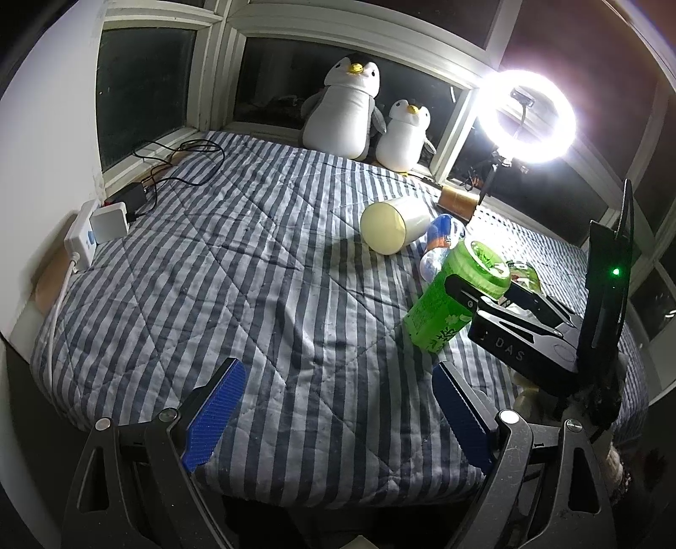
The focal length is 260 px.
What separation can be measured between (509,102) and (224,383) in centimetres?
81.5

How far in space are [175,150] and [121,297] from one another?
437 mm

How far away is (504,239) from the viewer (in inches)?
21.35

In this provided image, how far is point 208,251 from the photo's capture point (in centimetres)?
27.8

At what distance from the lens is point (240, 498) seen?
0.482 feet

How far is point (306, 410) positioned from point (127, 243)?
0.299 meters

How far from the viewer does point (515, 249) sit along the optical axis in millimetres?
522

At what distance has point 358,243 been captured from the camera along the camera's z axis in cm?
36.0

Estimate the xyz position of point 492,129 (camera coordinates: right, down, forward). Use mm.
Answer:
(396, -407, 491)

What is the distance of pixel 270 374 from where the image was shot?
20.8 cm

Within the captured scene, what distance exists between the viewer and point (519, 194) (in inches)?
28.67

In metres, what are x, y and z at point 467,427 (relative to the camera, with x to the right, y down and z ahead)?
(0.047, 0.051, 0.077)

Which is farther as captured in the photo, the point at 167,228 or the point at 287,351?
the point at 167,228

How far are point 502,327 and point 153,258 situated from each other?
0.342 meters

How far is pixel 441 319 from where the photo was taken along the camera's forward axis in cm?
23.4

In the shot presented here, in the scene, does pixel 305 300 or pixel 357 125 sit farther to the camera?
pixel 357 125

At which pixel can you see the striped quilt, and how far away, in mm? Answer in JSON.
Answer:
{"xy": [220, 296], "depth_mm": 244}

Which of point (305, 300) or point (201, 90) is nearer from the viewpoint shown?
point (305, 300)
